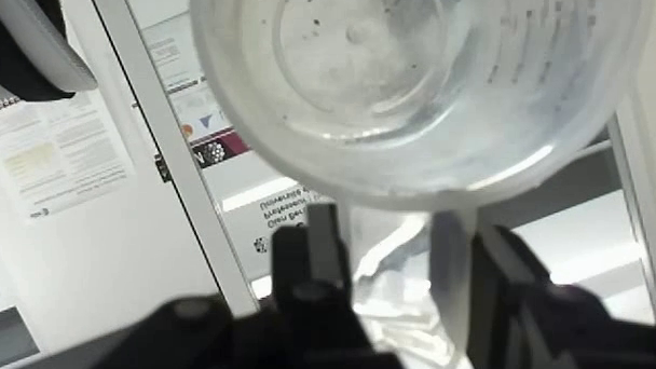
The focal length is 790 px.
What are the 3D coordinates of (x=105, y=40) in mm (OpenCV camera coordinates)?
(-726, -469, 2505)

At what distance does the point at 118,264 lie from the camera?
2843 mm

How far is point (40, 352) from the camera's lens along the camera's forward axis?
2.92 m

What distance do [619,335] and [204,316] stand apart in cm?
6.3

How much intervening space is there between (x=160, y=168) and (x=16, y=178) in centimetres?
49.9

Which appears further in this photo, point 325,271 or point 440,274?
point 440,274

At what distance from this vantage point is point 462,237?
0.17 m

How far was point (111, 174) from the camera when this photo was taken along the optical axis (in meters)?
2.70

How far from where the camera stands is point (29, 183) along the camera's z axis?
2670 mm

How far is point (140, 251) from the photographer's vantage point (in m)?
2.84

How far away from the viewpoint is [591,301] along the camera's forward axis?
0.13 m

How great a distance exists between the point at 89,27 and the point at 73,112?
305 millimetres

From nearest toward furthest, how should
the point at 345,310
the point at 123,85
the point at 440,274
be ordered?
the point at 345,310
the point at 440,274
the point at 123,85

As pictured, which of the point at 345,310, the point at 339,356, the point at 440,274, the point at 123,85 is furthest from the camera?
the point at 123,85

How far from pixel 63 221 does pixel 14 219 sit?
17.0 centimetres

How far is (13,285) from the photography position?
2.80 m

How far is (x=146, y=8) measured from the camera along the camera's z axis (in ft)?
8.19

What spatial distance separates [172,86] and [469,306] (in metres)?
2.55

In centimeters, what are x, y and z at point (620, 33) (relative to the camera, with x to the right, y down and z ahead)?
(5.7, -3.0, 16.1)

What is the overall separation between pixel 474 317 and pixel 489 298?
0.01 m

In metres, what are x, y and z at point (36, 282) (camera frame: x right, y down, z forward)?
(-1.072, 0.360, 2.817)

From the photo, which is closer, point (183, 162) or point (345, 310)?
point (345, 310)
